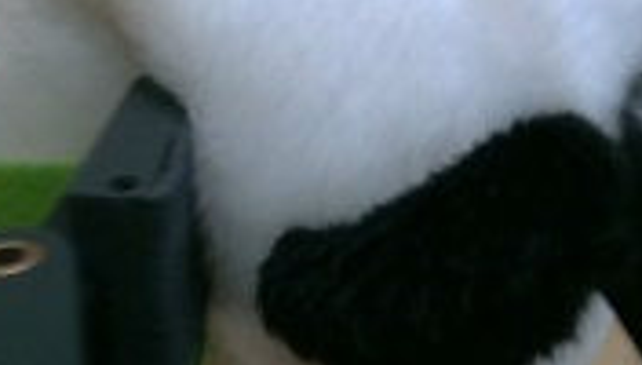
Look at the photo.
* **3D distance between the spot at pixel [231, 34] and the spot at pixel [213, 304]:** 3.6 centimeters
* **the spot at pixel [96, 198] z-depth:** 7.6 centimeters
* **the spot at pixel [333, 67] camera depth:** 9.8 centimeters
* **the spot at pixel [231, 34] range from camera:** 10.0 centimeters
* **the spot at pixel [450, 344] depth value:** 10.0 centimeters
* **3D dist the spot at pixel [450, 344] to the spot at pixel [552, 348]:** 1.2 centimeters
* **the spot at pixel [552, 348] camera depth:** 9.7 centimeters
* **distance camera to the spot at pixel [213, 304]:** 10.8 centimeters
